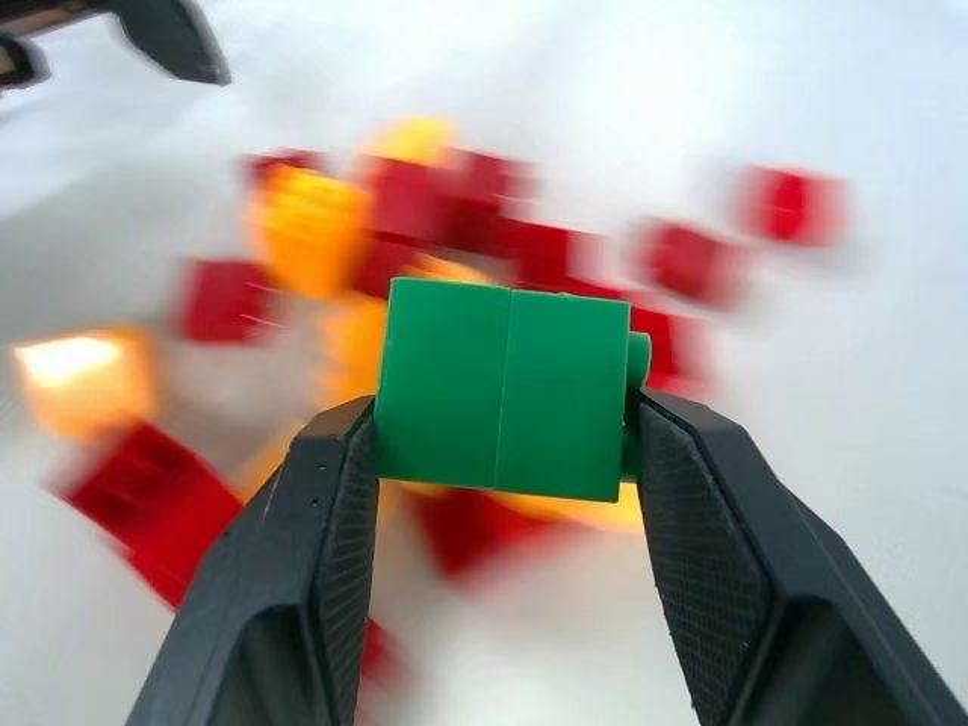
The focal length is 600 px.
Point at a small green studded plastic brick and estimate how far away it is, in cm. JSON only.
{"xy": [507, 390], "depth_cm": 9.2}
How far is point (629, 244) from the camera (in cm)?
24.6
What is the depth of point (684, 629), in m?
0.07
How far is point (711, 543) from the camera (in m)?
0.07
